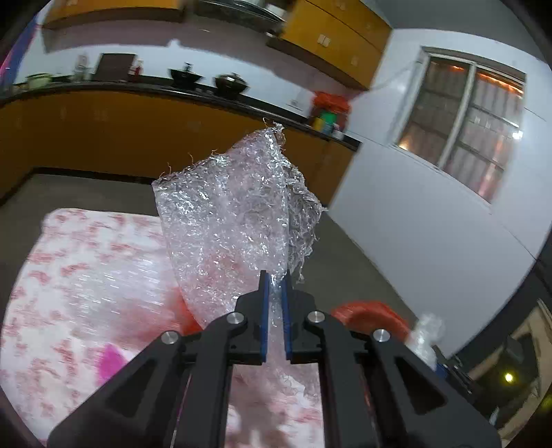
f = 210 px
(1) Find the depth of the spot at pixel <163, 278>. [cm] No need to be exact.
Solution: 30 cm.
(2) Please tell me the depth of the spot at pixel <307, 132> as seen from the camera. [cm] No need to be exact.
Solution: 171 cm.
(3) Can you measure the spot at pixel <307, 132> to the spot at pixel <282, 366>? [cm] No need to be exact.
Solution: 185 cm.
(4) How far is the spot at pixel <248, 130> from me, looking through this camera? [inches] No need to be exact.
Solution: 60 in.
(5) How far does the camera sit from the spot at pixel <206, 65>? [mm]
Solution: 1498 mm.
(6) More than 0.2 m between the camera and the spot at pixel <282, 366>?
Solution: No.
